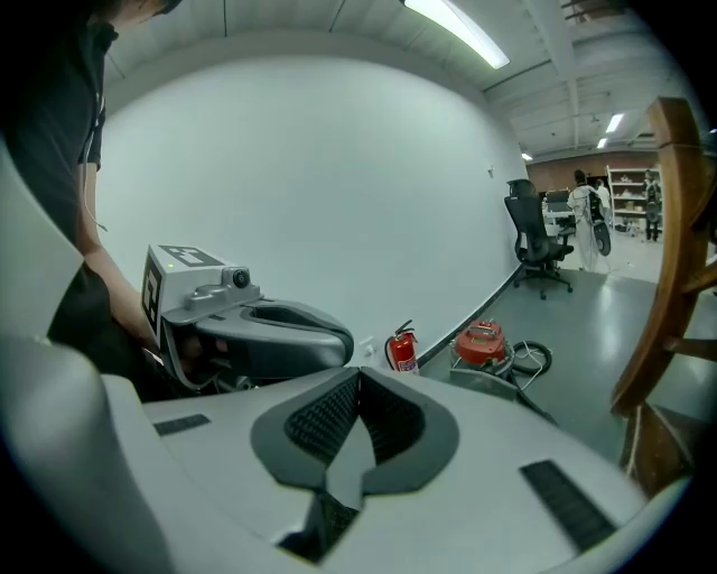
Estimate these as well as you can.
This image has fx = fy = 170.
**Question:** Depth check: which is nearer the camera, the spot at (266, 146) or the spot at (278, 349)?
**Answer:** the spot at (278, 349)

**Question:** Out of the spot at (472, 243) and the spot at (469, 352), which one is the farther away?
**Answer:** the spot at (472, 243)

**Question:** How far back from the lens is the spot at (255, 352)?
**Answer:** 8cm

**Question:** Compute the depth of the spot at (409, 304) in camera coordinates.
**Answer:** 99cm

**Question:** Let me know the depth of the spot at (390, 220).
**Answer:** 87cm

